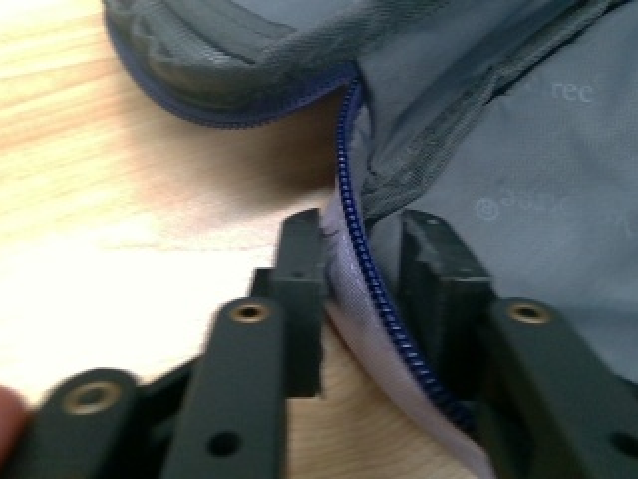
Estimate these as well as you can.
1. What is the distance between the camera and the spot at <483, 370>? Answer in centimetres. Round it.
7
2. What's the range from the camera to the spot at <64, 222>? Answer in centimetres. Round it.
12
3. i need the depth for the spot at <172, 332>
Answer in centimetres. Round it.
12
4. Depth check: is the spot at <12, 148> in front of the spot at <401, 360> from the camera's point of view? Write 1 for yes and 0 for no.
0
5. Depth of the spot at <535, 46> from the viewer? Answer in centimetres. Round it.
12
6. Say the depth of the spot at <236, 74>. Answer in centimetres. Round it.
9
